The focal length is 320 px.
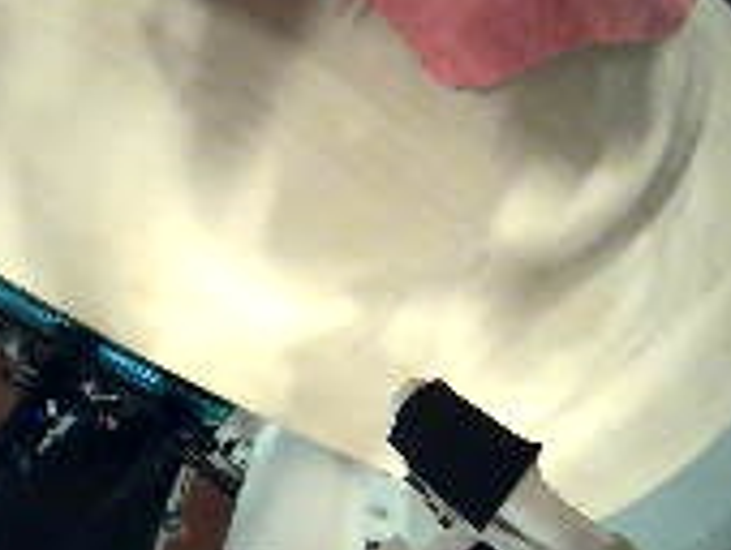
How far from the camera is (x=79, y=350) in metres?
0.201

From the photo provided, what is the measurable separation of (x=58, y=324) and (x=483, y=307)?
1.041 ft

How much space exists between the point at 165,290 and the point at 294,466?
0.141m

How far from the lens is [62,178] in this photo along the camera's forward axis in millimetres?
97

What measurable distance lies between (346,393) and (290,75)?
0.468 ft

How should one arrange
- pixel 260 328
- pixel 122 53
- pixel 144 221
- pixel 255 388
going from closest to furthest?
pixel 122 53 < pixel 144 221 < pixel 260 328 < pixel 255 388

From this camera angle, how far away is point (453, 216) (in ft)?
0.392

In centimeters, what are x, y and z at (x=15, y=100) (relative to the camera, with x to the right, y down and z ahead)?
(-13.7, -8.6, 7.6)

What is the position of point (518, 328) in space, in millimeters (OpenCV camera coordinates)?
(69, 21, 145)

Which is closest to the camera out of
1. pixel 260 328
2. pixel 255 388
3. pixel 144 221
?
pixel 144 221

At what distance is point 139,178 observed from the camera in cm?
10.3

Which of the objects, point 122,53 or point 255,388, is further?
point 255,388

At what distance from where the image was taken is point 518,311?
14.0 cm

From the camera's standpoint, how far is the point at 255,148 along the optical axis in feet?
0.340

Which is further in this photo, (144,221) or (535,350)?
(535,350)

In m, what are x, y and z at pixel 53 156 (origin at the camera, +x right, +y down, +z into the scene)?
(-0.125, -0.058, 0.092)

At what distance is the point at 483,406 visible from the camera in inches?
6.68

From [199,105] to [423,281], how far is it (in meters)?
0.103

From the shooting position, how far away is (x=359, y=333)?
0.144 m

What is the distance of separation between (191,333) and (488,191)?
142mm

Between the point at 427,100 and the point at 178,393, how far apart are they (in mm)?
266

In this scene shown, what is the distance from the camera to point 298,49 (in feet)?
0.294

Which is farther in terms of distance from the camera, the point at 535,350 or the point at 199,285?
the point at 535,350
